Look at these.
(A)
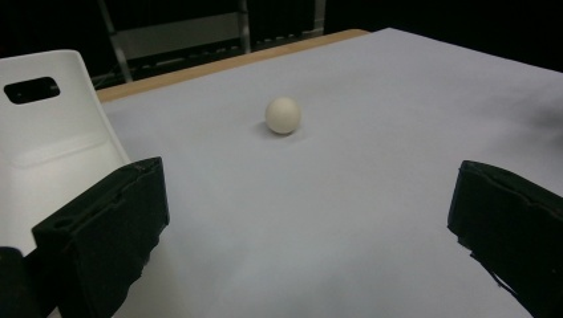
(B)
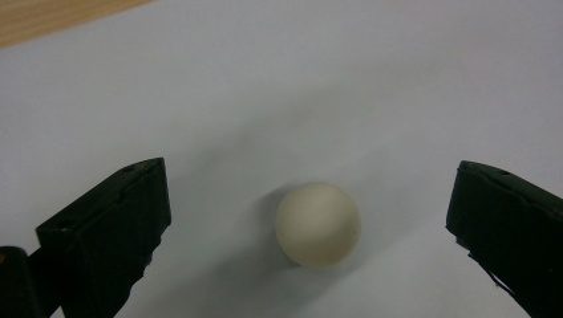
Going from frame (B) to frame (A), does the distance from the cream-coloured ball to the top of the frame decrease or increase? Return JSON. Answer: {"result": "decrease"}
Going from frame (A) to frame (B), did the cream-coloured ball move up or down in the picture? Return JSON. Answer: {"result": "down"}
